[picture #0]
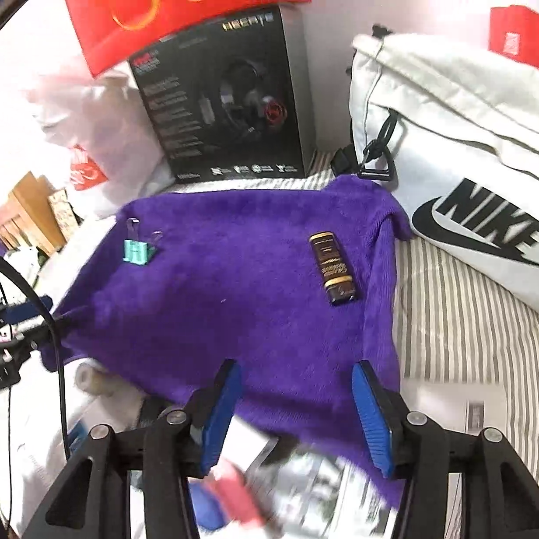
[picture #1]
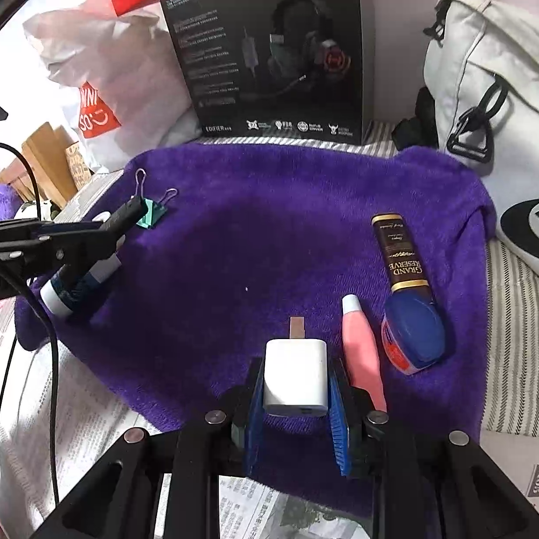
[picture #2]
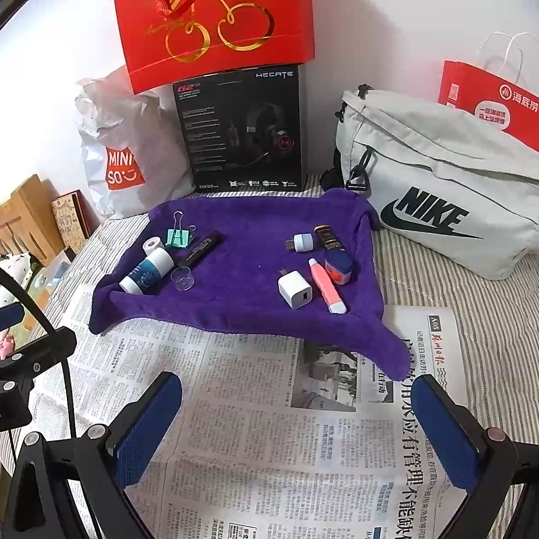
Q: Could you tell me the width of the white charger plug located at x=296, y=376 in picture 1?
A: 25 millimeters wide.
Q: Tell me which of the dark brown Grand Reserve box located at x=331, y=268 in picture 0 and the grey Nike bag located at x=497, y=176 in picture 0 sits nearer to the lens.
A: The grey Nike bag is the nearer one.
